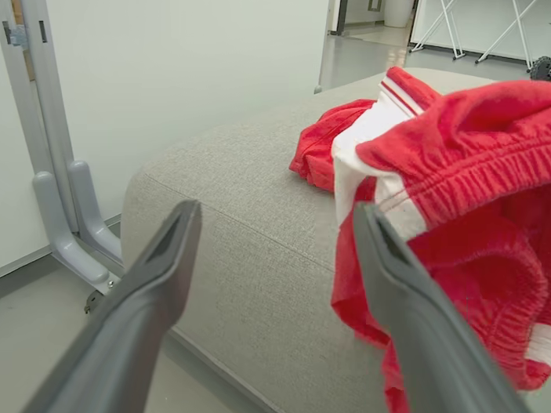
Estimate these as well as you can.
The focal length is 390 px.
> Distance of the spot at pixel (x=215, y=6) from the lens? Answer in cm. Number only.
89
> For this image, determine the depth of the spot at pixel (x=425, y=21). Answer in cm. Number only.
370
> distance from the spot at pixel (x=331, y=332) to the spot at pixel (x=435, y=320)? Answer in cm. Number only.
33
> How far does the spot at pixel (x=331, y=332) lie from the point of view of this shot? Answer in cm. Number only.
38
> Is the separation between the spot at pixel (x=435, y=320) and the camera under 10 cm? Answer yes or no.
yes
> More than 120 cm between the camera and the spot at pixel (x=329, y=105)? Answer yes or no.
no
